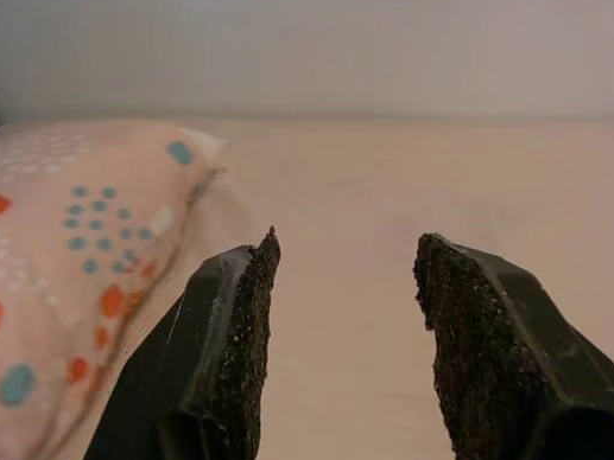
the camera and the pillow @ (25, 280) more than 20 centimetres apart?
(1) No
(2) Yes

2

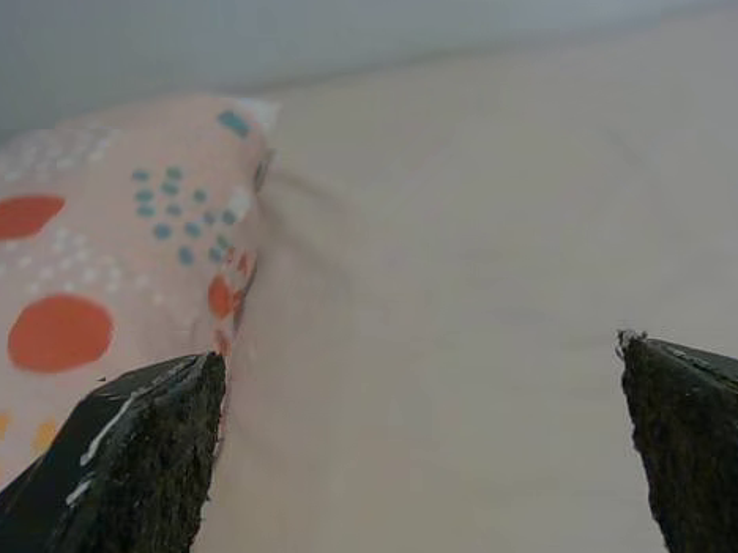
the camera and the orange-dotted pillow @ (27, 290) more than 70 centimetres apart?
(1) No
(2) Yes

1

